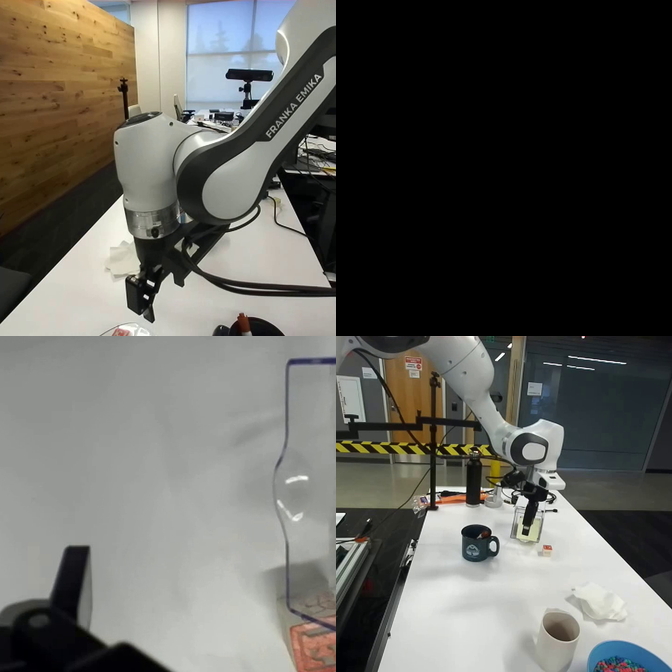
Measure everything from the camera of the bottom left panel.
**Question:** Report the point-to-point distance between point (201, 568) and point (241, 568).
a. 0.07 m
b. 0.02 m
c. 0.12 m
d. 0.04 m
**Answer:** b. 0.02 m

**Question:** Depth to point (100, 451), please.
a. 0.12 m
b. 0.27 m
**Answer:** b. 0.27 m

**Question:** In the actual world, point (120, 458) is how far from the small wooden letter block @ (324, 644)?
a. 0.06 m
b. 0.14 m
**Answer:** b. 0.14 m

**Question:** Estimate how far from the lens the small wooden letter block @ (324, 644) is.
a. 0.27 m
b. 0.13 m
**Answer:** a. 0.27 m

